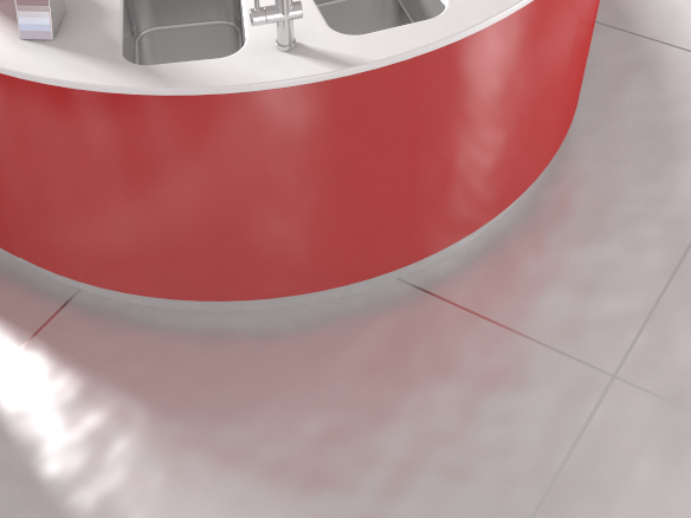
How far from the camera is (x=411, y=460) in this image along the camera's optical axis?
9.20 ft

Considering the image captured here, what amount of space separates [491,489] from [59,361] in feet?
4.20

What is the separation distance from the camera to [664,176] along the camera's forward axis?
3.53 m

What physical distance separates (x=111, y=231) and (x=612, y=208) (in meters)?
1.59

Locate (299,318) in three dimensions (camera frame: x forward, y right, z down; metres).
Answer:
(3.13, -0.14, 0.18)

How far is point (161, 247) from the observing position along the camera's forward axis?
9.47ft

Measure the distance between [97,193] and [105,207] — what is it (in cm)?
5

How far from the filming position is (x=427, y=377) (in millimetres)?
2984

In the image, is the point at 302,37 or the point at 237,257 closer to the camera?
the point at 302,37

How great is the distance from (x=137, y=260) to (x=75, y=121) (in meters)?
0.51

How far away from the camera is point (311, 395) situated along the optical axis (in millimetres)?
2940

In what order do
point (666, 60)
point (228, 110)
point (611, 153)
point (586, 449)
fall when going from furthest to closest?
point (666, 60) → point (611, 153) → point (586, 449) → point (228, 110)

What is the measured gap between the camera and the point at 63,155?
8.82 ft

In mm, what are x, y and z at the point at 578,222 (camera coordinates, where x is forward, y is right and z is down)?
(3388, 727, -112)

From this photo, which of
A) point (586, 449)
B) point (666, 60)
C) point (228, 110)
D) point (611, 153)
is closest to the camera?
point (228, 110)

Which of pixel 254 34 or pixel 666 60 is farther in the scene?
pixel 666 60

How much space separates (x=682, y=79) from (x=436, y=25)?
157 centimetres

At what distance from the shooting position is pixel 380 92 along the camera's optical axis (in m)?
2.60

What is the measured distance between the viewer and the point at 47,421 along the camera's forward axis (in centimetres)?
288

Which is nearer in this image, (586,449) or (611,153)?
(586,449)

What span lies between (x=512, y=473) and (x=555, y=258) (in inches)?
30.9

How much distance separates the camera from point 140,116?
2.53 m

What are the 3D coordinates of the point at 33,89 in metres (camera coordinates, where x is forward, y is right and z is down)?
(2.54, -0.77, -0.42)
